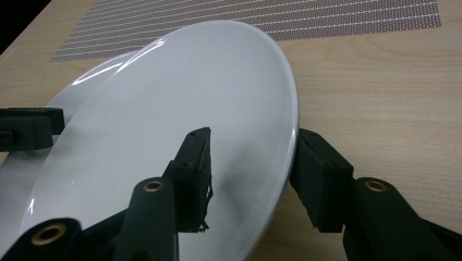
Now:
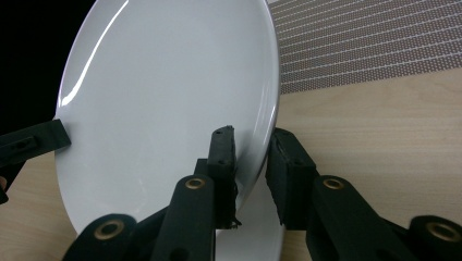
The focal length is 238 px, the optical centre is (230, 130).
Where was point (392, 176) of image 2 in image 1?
[321, 119]
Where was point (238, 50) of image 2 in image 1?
out of view
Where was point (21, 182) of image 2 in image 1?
out of view
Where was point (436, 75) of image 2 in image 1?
[376, 36]
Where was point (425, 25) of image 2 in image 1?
out of view
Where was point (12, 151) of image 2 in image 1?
moved
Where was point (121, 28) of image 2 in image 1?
out of view
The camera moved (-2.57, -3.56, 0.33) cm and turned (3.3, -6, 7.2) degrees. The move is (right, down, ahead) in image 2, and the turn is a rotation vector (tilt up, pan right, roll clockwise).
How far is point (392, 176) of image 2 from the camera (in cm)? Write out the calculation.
In image 1: (321, 119)
Lens distortion: small
Without the rotation = (321, 119) rotated by (-3.3, 6, -7.2) degrees = (349, 119)
Disparity in y = 119 - 176 = -57 px
Pixels from centre = 119 - 130 = -11 px
Depth = (focal length · move down - pixels from centre · move ahead) / disparity = (238 · (-3.56) - (-11) · 0.33) / (-57) = (-847.28 - (-3.63)) / (-57) = -843.65 / (-57) = 14.8 cm
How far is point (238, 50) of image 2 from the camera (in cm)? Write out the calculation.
In image 1: out of view, so can't triangulate
Depth ≈ 11.6 cm
